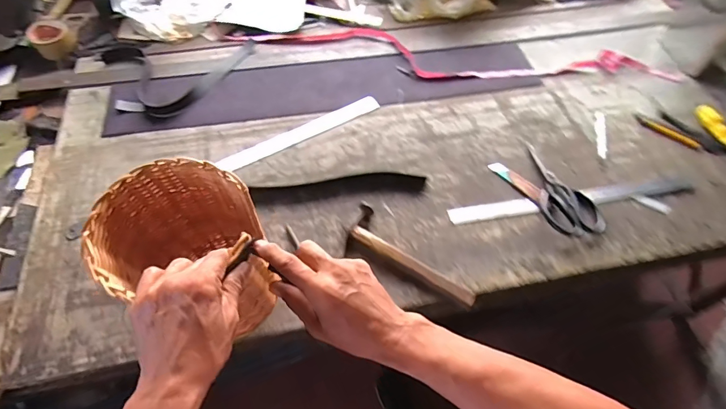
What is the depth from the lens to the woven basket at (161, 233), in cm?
47.9
